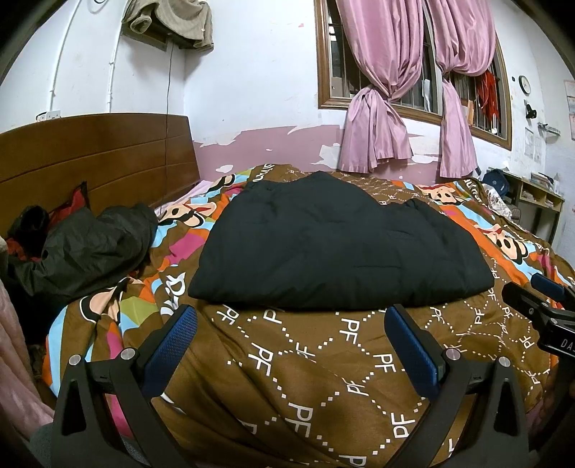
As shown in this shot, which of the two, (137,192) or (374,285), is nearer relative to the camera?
(374,285)

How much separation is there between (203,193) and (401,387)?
1254mm

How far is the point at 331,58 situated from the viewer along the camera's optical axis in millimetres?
1069

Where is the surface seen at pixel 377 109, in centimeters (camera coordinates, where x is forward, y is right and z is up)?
(110.4, 55.0, 81.7)

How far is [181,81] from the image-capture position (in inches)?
42.61

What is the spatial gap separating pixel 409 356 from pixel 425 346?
10 mm

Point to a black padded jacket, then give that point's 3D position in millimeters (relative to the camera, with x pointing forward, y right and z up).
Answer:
(338, 248), at (263, 61, -8)

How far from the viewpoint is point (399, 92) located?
1069mm

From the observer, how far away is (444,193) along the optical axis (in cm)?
106.0

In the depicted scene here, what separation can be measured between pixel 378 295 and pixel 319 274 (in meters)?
0.087

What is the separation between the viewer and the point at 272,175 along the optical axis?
3.480 feet

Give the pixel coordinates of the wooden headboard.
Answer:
[93,158]

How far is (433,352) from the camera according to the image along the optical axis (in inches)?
2.47

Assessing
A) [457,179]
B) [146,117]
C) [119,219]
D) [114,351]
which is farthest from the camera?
[457,179]

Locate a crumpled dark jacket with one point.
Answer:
[86,248]

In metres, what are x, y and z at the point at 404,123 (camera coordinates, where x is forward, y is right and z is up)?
(1.140, 0.756, 0.776)

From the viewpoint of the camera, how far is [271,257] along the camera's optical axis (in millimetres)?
261

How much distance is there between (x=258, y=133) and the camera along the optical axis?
130.4 cm

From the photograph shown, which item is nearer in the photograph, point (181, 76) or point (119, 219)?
point (119, 219)

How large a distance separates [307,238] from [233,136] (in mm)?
1319
